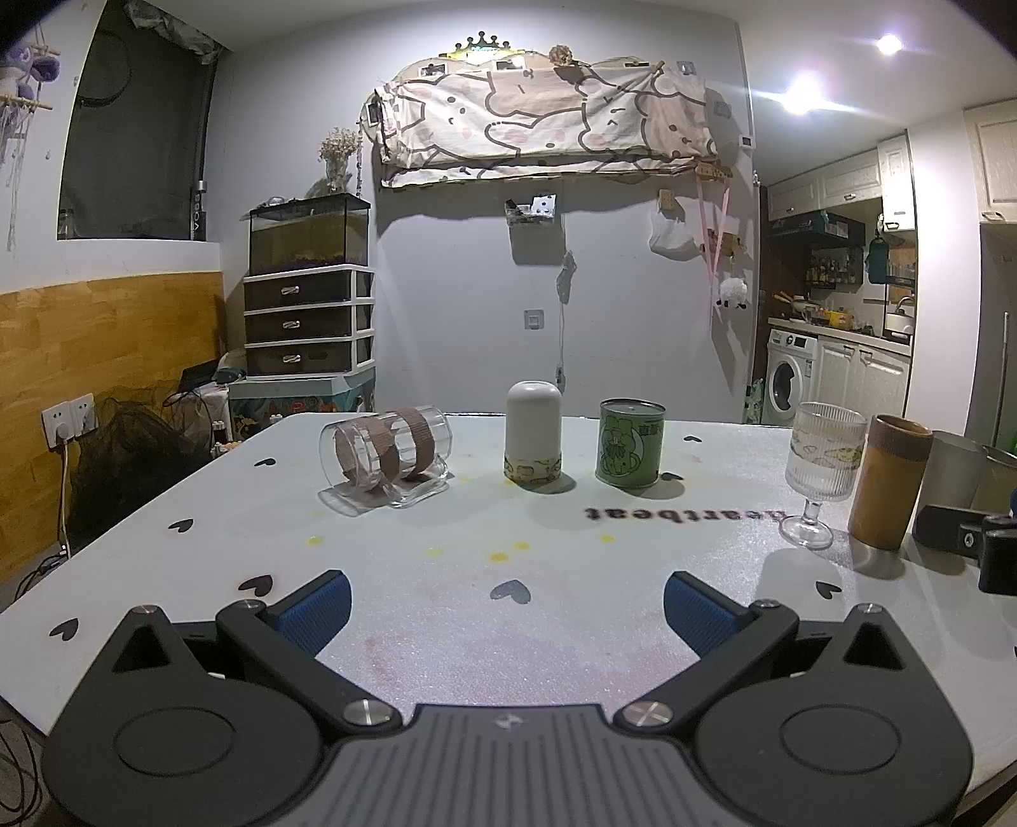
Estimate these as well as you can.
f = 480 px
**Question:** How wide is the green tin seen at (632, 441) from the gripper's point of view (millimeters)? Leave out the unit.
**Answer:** 69

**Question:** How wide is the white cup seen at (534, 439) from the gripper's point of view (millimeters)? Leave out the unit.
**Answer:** 59

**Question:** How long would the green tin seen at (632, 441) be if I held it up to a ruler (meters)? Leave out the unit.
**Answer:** 0.099

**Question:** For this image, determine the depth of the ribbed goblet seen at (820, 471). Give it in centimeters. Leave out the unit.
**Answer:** 34.5

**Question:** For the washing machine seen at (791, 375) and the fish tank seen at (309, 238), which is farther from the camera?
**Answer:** washing machine

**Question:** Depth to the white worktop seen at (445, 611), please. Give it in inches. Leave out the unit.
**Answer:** 12.0

